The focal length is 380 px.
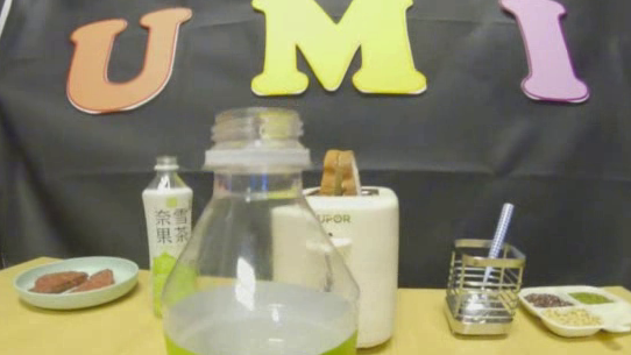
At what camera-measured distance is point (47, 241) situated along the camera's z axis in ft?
2.31

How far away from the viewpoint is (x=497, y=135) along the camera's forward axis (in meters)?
0.63

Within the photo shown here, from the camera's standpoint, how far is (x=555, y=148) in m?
0.59

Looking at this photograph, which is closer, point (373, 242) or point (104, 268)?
point (373, 242)

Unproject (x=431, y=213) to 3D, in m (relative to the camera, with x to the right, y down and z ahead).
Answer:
(0.205, 0.067, 0.638)

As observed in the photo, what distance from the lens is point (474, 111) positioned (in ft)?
2.10

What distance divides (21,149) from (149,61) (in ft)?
1.36

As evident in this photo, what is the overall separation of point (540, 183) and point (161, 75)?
2.527 ft

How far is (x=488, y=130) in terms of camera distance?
2.077 ft

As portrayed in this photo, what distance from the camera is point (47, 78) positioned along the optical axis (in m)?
0.72

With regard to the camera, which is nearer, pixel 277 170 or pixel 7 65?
pixel 277 170

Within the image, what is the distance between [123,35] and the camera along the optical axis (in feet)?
2.36

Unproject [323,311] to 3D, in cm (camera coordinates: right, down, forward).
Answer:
(0.3, 4.5, 10.4)

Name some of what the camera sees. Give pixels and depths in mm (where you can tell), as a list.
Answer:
- wire holder [483, 283]
- plate [76, 282]: 467 mm
- white appliance [364, 256]: 335 mm
- divided dish [581, 309]: 355 mm

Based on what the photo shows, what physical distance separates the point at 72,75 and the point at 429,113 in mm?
781

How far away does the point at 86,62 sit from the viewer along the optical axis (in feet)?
2.37

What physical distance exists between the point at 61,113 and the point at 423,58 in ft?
2.57

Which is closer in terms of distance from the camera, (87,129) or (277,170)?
(277,170)
